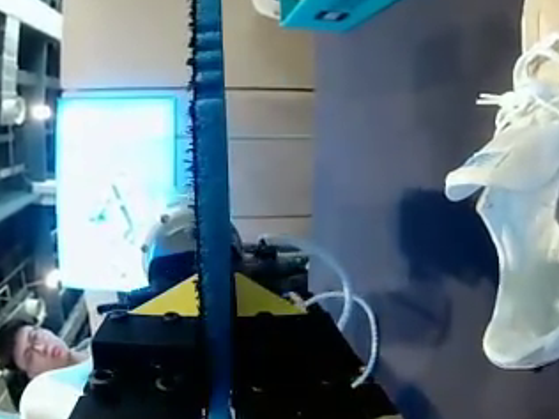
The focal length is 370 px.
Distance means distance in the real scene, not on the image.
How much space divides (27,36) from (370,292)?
8018mm

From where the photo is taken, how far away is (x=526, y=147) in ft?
0.56

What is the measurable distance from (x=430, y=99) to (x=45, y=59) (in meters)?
7.93

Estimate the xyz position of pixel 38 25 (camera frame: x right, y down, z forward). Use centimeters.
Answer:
(-437.1, -324.2, 512.3)

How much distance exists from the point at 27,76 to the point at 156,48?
6311 millimetres

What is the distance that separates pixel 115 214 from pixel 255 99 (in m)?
0.99

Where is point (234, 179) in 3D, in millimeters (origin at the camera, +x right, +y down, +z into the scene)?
(-257, -171, 2113)

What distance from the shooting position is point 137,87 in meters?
1.85

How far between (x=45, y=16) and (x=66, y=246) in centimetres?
598.0

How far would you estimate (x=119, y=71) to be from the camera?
70.91 inches

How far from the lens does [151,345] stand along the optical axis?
0.08 m

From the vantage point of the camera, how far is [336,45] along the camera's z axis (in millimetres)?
758

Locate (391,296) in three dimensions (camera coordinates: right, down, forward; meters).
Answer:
(0.189, 0.148, 0.594)

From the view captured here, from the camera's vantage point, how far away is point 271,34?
1.92m

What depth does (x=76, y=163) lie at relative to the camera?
66.81 inches

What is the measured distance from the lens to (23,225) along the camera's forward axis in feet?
22.55

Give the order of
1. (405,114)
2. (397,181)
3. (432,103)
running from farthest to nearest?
(397,181), (405,114), (432,103)

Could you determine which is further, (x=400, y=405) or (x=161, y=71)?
(x=161, y=71)

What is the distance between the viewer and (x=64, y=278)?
69.42 inches

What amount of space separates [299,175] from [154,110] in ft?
2.99

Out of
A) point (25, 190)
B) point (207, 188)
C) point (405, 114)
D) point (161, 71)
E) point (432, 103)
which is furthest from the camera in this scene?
point (25, 190)

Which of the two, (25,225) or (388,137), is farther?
(25,225)

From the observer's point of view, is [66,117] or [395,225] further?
[66,117]
